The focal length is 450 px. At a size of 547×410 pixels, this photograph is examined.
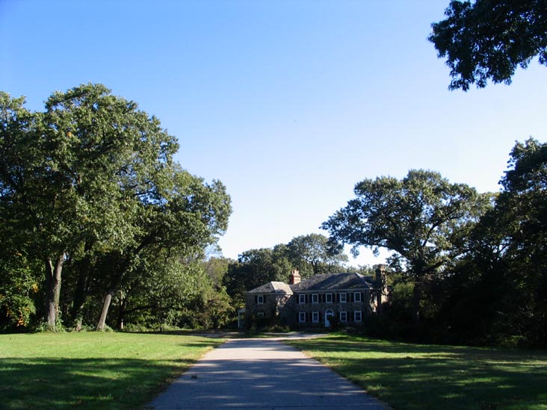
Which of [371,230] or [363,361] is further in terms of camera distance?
[371,230]

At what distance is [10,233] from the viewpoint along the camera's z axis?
31547 millimetres

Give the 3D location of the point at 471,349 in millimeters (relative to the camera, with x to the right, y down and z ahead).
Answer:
(12637, 9234, 28688)

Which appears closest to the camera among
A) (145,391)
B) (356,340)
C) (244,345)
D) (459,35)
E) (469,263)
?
(145,391)

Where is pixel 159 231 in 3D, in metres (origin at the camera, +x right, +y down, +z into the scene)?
(-9.24, 2.18, 36.53)

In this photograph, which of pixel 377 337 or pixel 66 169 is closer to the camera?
pixel 66 169

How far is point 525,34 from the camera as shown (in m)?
10.8

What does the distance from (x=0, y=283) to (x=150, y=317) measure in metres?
24.8

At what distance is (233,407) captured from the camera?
8195 mm

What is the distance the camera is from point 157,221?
1407 inches

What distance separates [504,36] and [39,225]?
28.7m

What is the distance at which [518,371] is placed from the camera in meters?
13.6

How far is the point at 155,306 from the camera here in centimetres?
5516

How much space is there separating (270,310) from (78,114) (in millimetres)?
37444

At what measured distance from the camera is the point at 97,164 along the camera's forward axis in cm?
3000

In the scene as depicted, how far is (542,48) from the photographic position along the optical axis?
11.0 metres

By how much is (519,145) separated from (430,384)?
31395 millimetres

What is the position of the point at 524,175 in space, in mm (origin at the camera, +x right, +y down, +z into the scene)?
(18424, -2190, 33000)

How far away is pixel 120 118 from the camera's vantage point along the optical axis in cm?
3095

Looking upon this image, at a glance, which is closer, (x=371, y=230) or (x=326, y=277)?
(x=371, y=230)

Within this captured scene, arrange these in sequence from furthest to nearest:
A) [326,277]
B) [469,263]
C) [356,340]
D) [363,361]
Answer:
1. [326,277]
2. [469,263]
3. [356,340]
4. [363,361]

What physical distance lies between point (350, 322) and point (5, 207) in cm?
3965

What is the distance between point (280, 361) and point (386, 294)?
45.8 m
